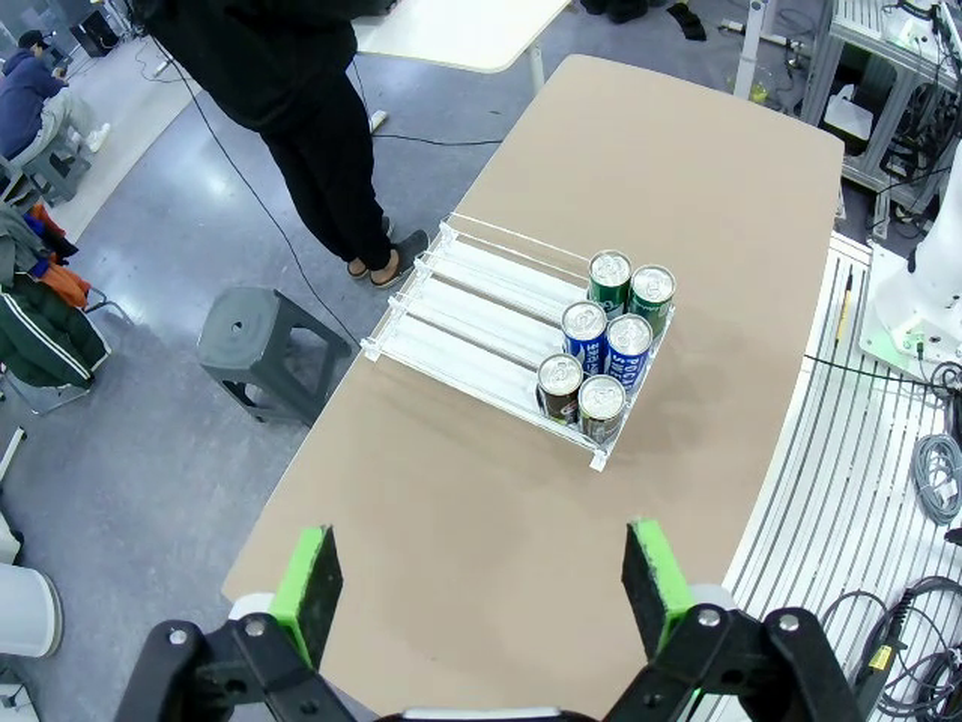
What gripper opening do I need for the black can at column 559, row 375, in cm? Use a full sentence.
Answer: The width of the black can at column 559, row 375 is 4.4 cm.
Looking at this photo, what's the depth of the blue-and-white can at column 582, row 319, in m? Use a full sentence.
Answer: The blue-and-white can at column 582, row 319 has a depth from the camera of 0.604 m.
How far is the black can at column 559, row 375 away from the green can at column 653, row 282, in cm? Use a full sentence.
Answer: The real-world distance between the black can at column 559, row 375 and the green can at column 653, row 282 is approximately 15.6 cm.
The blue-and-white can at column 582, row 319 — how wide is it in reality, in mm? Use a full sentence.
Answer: A gripper closing on the blue-and-white can at column 582, row 319 needs an opening of about 44 mm.
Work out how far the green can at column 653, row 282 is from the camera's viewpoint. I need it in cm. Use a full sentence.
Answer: The depth of the green can at column 653, row 282 is 60.6 cm.
